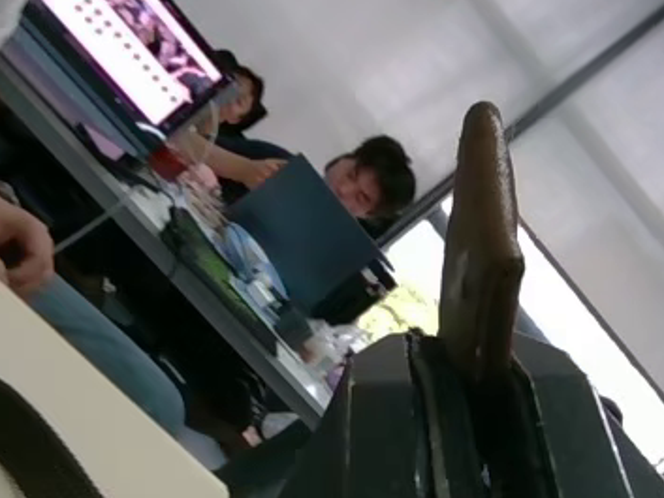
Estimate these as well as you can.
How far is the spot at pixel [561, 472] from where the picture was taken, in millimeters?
60 millimeters
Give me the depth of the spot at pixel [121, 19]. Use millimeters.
1521 millimeters
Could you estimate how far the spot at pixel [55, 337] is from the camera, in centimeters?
49.8 centimeters
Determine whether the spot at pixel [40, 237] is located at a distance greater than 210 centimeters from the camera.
no
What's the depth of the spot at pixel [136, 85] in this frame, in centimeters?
151.9 centimeters
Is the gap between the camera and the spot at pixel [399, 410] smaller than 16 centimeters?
yes
